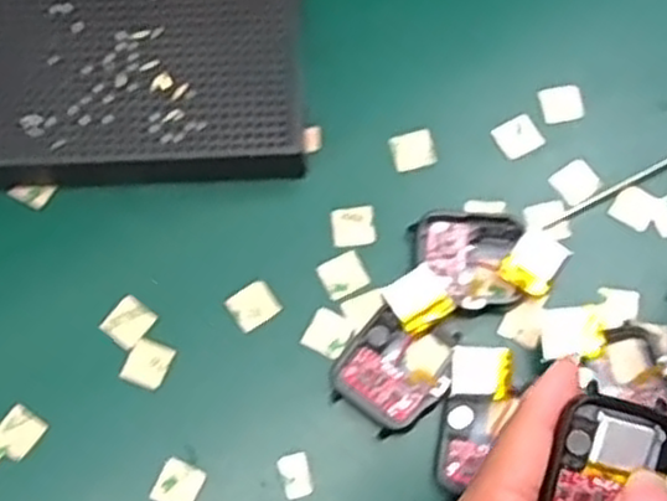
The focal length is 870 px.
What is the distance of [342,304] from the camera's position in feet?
1.124

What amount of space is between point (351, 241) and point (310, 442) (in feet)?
0.267

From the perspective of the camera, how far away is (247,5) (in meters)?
0.368

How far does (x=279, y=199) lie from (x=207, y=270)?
0.041 meters

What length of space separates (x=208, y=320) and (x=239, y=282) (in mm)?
19

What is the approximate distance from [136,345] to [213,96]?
0.341ft

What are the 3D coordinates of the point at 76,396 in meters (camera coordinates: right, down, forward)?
(-0.099, 0.056, 0.336)

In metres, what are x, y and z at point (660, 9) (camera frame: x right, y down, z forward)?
(0.143, -0.105, 0.385)

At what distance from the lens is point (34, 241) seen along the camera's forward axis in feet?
1.166

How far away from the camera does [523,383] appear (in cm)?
32.7

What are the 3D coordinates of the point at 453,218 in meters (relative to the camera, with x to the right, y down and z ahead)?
(0.047, -0.012, 0.343)

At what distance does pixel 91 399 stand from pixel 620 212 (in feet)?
0.728

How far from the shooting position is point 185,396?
1.102ft

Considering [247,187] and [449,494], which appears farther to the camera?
[247,187]

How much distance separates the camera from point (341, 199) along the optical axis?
35.7cm

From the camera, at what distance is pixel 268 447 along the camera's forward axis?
1.078 ft

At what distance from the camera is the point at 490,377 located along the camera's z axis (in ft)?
1.040

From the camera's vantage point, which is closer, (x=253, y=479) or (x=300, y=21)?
(x=253, y=479)

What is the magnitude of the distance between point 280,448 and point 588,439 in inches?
4.94

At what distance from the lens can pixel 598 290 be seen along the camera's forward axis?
342mm

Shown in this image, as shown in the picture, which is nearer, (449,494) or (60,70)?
(449,494)
